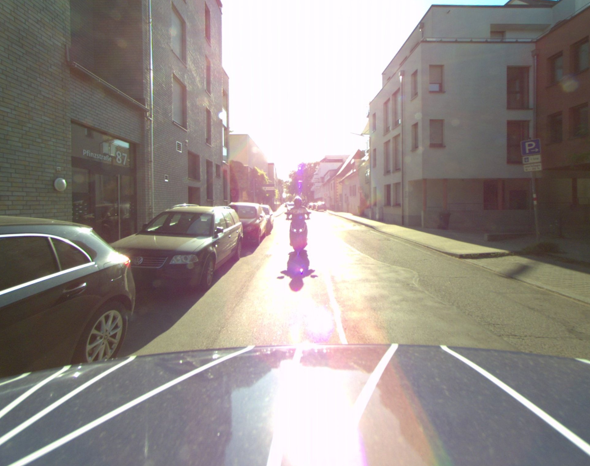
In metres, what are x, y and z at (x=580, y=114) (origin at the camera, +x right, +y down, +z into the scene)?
(13.48, -5.61, 12.39)

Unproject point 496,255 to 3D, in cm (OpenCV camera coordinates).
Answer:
(590, 62, 813)

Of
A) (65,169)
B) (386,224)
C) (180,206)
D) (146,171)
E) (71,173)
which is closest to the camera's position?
(65,169)

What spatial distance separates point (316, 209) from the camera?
5854 cm

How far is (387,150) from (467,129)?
6.27 metres

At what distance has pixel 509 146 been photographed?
47.7ft

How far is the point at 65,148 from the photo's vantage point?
5.94 metres

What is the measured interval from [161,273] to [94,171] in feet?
15.4

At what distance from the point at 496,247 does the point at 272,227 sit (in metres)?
11.5

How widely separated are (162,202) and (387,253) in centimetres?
816

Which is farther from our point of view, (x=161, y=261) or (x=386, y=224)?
(x=386, y=224)

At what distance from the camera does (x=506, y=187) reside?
16.4m

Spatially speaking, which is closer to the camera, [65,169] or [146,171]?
[65,169]

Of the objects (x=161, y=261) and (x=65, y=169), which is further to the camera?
(x=65, y=169)

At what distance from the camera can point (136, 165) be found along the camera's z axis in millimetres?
8863

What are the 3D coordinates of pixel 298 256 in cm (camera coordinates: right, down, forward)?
(13, 68, 849)

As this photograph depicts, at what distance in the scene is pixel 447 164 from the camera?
14.4 m

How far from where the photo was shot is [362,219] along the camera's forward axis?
2376 cm

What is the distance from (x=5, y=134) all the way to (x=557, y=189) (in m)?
24.1

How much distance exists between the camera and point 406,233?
14.0 metres

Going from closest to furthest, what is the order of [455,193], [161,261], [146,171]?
[161,261] < [146,171] < [455,193]

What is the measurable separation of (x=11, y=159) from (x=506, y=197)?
69.7 ft

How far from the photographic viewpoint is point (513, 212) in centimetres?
1482
